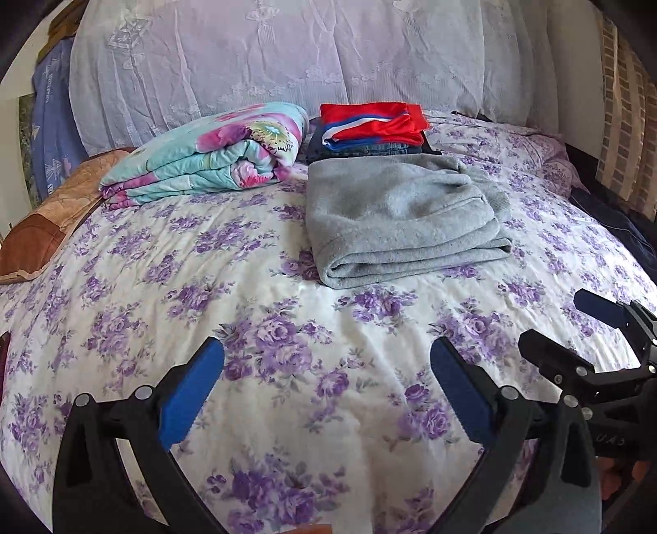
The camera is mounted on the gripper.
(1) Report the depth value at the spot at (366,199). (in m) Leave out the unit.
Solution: 0.247
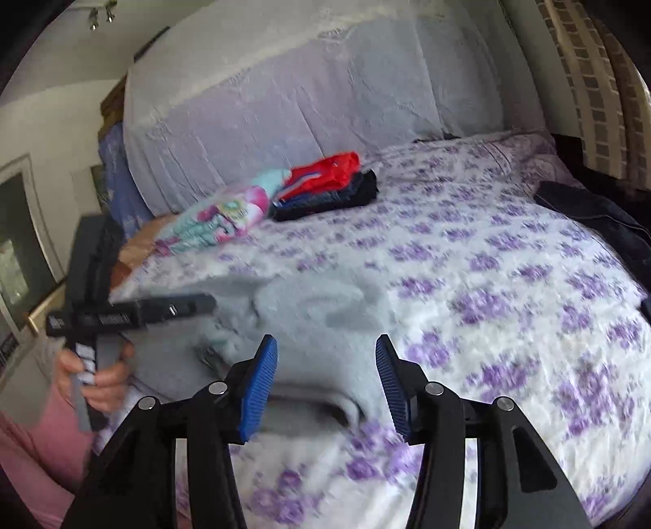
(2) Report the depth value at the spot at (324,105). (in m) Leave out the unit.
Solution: 0.761
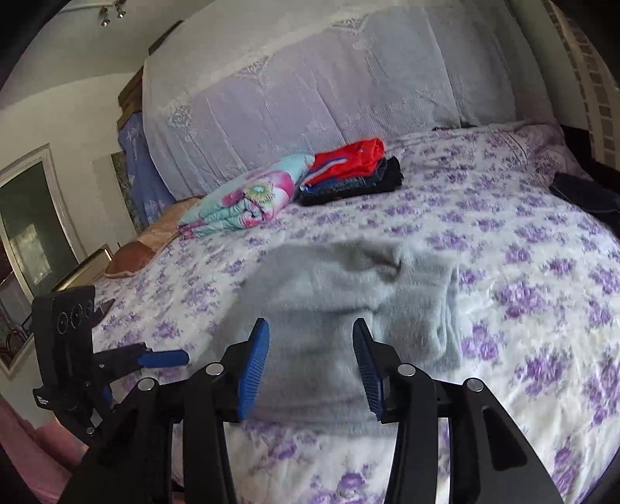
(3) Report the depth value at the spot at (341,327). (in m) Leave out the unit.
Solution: 0.158
